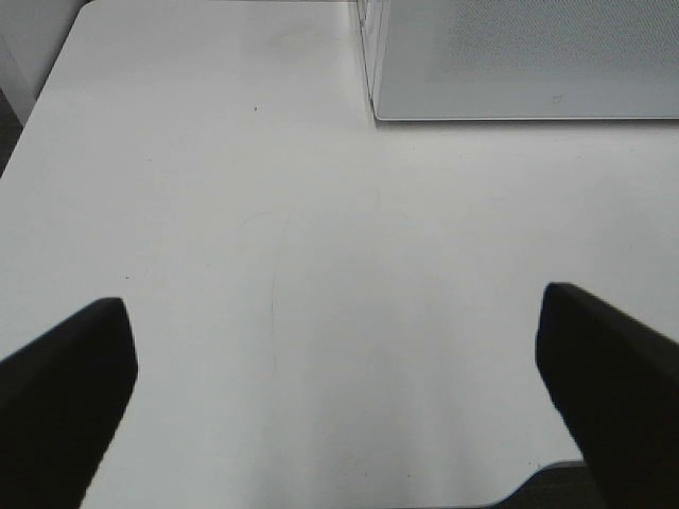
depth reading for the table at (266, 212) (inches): 18.3
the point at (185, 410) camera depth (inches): 13.8
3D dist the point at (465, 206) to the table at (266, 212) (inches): 7.0
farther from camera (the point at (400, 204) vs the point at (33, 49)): point at (33, 49)
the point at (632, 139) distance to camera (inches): 21.1
